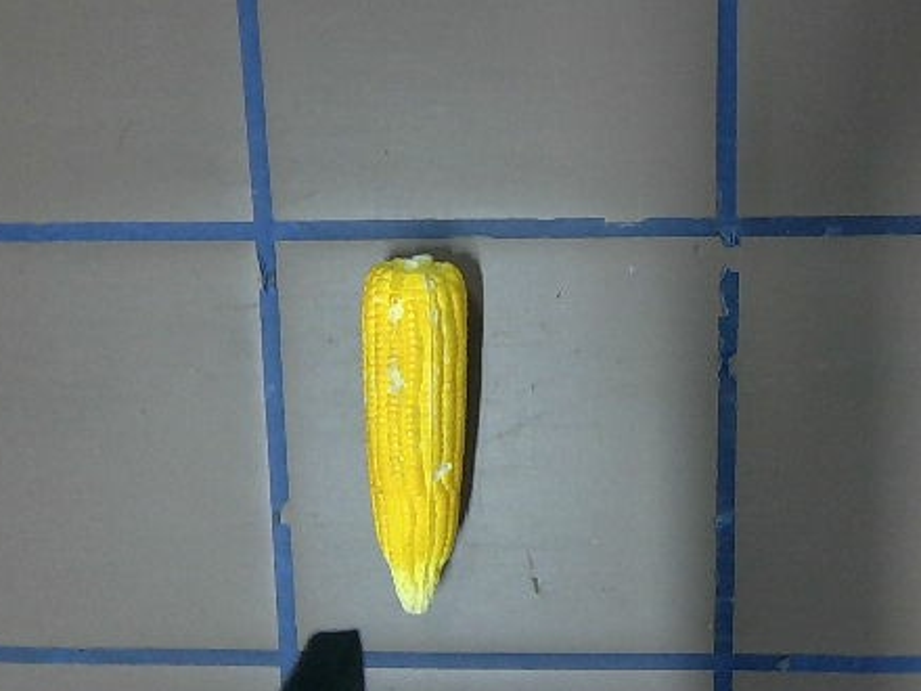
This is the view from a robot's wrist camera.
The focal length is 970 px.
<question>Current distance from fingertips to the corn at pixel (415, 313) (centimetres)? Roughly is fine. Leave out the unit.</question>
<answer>32</answer>
